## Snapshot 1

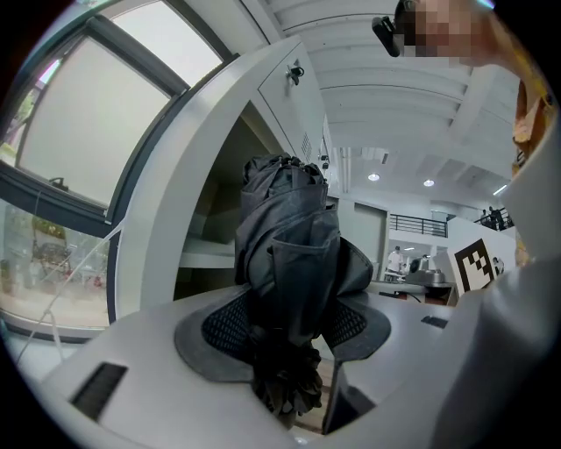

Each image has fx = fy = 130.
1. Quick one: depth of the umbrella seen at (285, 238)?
roughly 8.4 centimeters
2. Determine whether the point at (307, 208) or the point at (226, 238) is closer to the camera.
the point at (307, 208)
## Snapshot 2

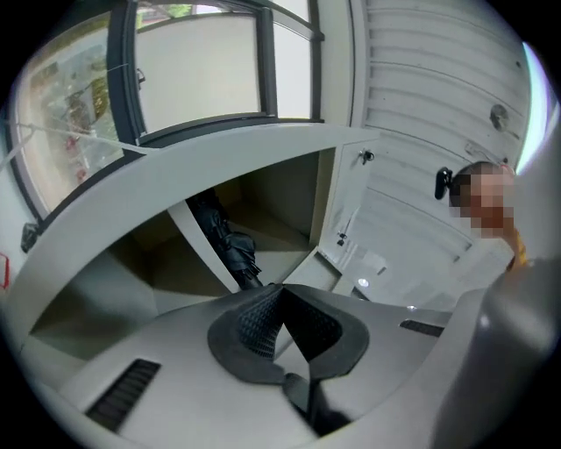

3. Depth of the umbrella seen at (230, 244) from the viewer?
roughly 25.8 centimeters
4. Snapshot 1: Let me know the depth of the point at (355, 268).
roughly 8.2 centimeters
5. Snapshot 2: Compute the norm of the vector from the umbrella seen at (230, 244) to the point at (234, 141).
roughly 21.6 centimeters
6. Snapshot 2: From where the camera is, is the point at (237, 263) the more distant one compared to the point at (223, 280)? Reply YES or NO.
YES
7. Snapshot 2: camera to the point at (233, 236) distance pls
roughly 27.0 centimeters
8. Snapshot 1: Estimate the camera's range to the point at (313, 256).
roughly 7.7 centimeters
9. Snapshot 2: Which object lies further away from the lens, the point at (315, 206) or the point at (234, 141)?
the point at (315, 206)
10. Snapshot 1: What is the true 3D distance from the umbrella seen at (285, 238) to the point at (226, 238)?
roughly 42.1 centimeters
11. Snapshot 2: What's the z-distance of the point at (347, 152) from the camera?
roughly 22.4 centimeters
